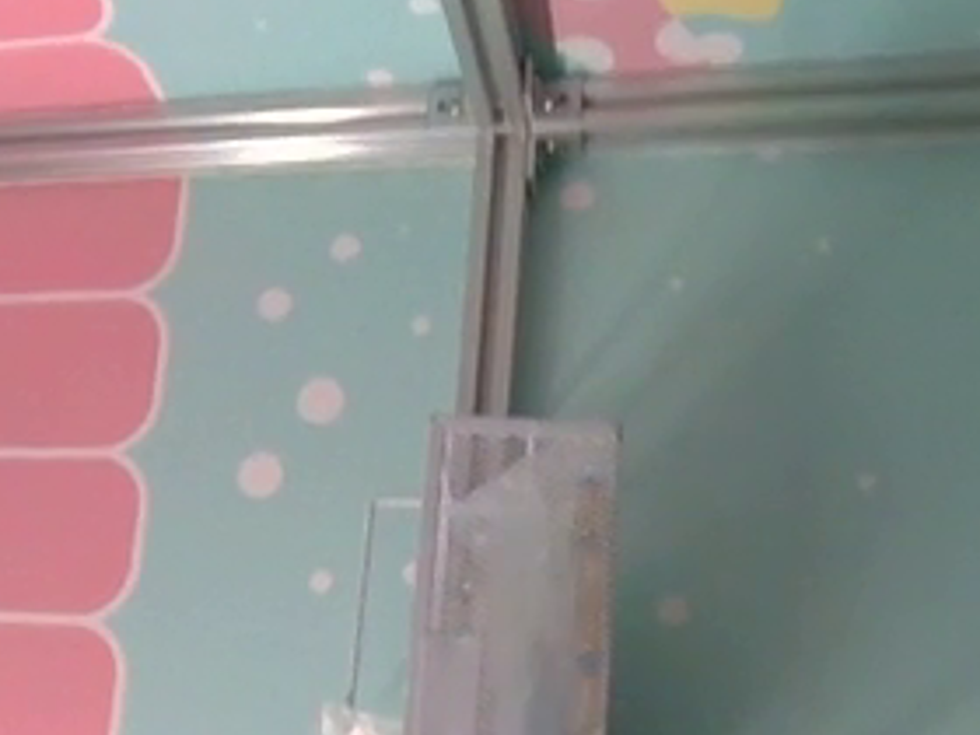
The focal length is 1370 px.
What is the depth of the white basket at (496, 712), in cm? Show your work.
Actual size: about 8.4 cm
Endpoints: (412, 708), (605, 719)
Size in pixels = sqrt((605 - 412)^2 + (719 - 708)^2) = 193 px
Distance = focal length * actual size / size in pixels = 1370 * 8.4 / 193 = 59.6 cm
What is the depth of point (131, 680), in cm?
80.2
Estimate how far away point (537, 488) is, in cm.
62.1
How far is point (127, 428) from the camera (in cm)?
84.6
